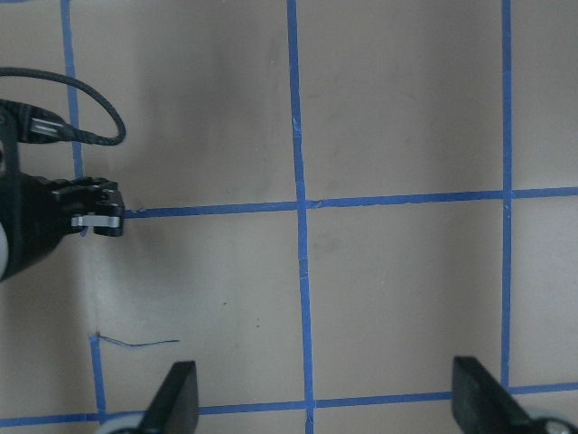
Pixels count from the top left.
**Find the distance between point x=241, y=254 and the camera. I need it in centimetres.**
roughly 48.2 cm

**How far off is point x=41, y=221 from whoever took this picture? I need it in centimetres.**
roughly 31.3 cm

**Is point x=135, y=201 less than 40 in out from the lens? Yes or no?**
yes

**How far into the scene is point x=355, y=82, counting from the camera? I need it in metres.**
roughly 0.466 m

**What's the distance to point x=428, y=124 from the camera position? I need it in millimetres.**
roughly 473 mm

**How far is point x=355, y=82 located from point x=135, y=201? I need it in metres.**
roughly 0.278 m

